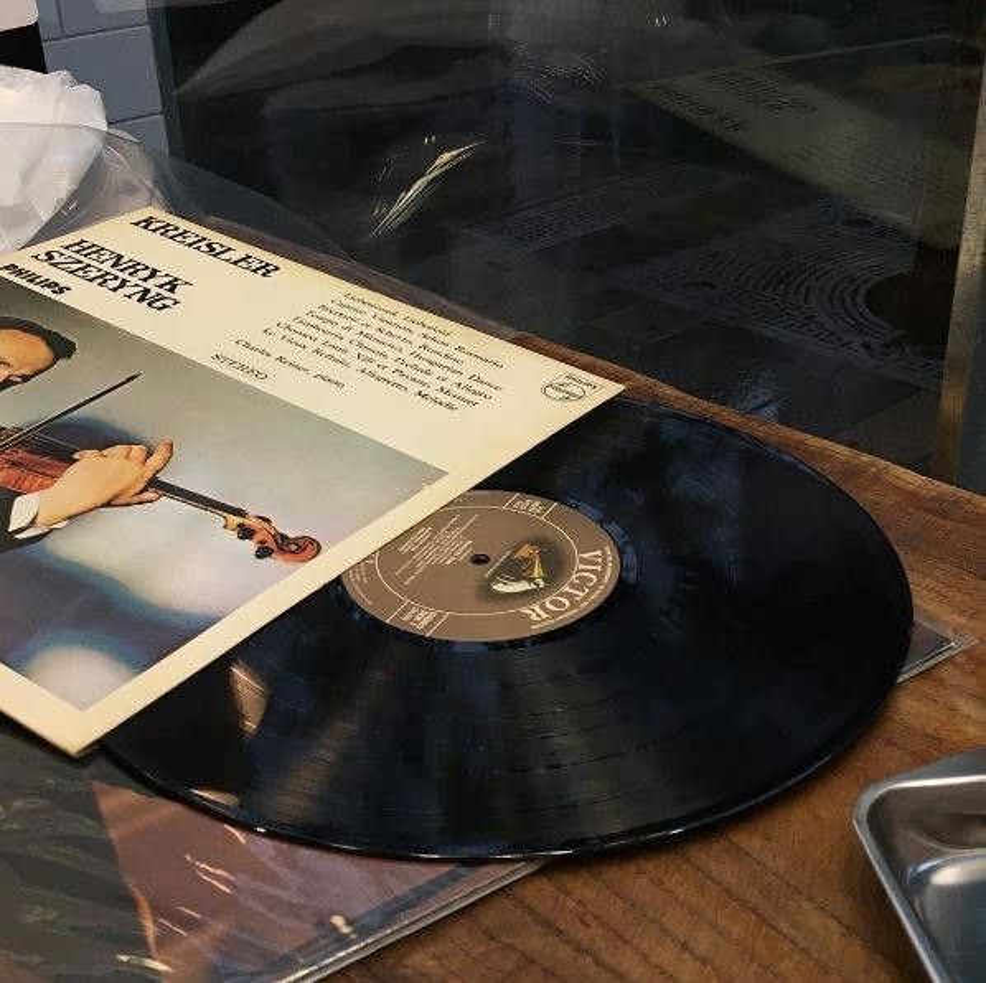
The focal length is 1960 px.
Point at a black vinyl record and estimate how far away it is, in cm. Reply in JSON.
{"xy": [563, 696], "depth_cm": 65.8}
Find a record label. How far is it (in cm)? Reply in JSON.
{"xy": [488, 569], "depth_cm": 72.7}
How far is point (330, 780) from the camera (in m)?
0.630
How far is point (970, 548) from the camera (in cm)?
75.6
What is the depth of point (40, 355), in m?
0.855
